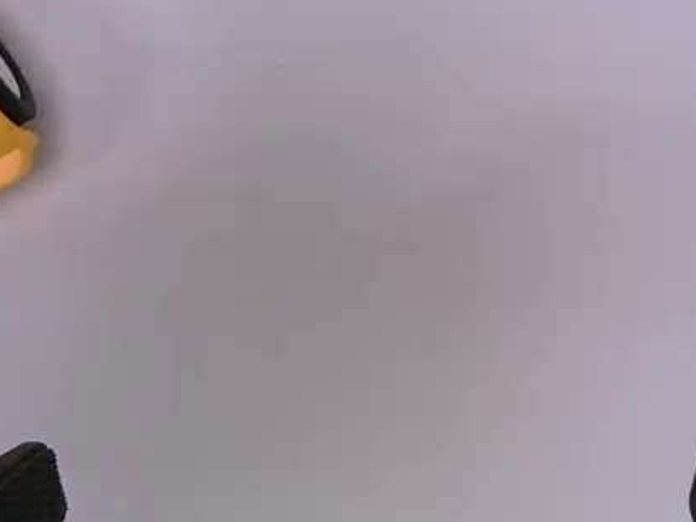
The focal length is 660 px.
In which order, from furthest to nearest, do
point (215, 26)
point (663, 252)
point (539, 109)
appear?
point (663, 252) > point (539, 109) > point (215, 26)

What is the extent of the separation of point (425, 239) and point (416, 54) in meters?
0.051

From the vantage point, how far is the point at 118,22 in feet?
0.519

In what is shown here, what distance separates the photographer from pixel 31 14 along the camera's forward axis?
0.154m

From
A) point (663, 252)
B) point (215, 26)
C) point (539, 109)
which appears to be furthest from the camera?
point (663, 252)

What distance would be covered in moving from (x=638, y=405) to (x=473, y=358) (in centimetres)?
6.4

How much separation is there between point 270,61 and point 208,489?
121 mm

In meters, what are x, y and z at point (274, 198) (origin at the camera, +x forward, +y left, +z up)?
(0.176, 0.020, 0.017)

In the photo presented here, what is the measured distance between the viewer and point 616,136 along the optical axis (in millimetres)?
193

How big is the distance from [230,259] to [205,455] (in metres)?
0.058

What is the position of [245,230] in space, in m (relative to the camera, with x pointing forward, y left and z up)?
(0.177, 0.027, 0.008)

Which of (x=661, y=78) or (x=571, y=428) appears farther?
(x=571, y=428)

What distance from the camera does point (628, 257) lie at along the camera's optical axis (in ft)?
0.669

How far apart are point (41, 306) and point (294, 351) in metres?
0.067

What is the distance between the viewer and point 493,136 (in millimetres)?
185

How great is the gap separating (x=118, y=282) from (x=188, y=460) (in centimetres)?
5.5

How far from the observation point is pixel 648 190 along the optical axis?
0.656ft

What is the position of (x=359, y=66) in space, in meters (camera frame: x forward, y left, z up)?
(0.173, -0.003, 0.052)

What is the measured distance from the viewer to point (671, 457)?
0.743 feet

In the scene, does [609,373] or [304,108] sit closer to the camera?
[304,108]

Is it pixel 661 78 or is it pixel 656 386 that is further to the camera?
pixel 656 386

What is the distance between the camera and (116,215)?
0.554ft

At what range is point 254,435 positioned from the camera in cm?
19.1
